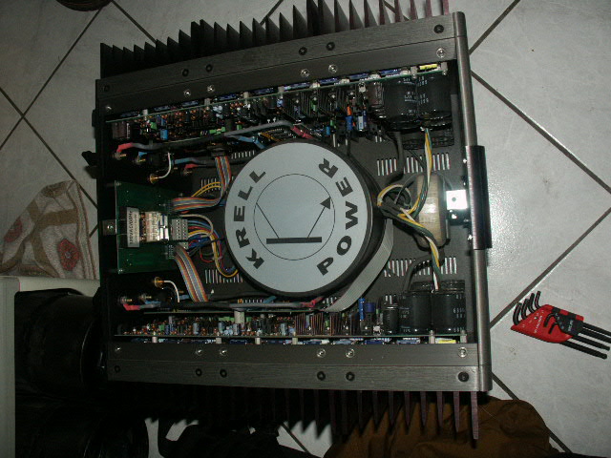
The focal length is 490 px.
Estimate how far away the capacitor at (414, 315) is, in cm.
54.0
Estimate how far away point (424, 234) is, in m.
0.59
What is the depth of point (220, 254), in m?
0.73
